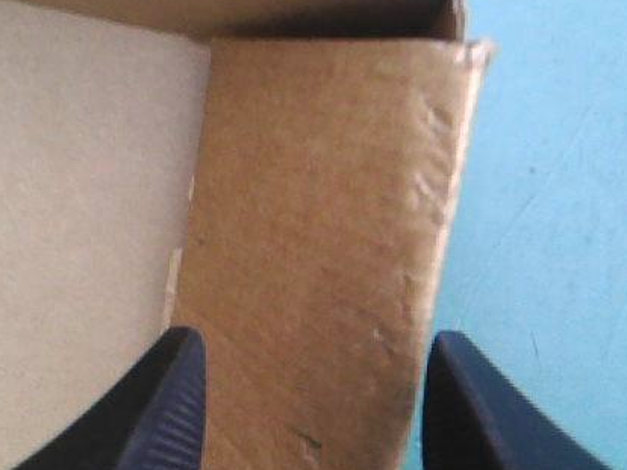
**Please report the left/right offset of the box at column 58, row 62 from the gripper. I need it in cm. Round it.**
left by 8 cm

**Which way in the onboard image, up or down, gets the tool pointing at the box?**
up

**Advance the TCP 5 cm along its approach direction: would it remain short of the box? Write 1 for yes and 0 for no.**
1

